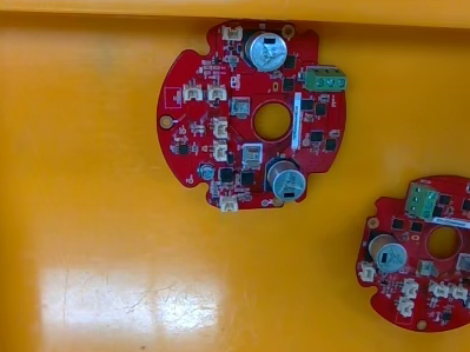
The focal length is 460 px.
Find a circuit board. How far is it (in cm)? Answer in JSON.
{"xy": [397, 252], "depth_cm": 23.3}
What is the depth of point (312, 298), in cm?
26.9
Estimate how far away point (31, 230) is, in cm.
24.6
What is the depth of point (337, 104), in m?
0.227
